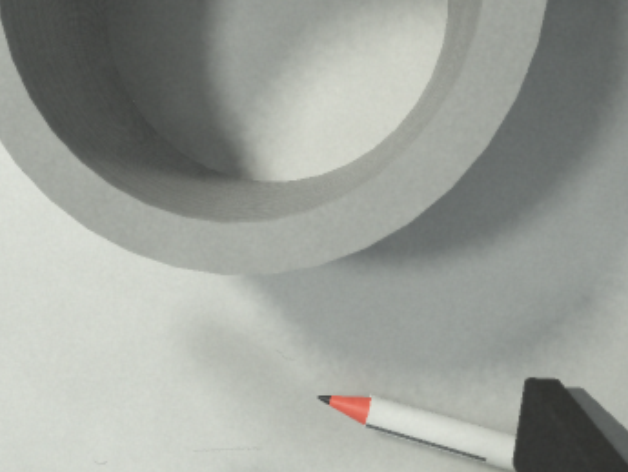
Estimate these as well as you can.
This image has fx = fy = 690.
Q: What is the depth value of pixel column 304, row 44?
A: Estimated at 15.2 centimeters.
Q: What is the depth value of pixel column 477, row 184?
A: Estimated at 15.6 centimeters.
Q: What is the depth value of the pen seen at column 501, row 452?
A: Estimated at 16.1 centimeters.
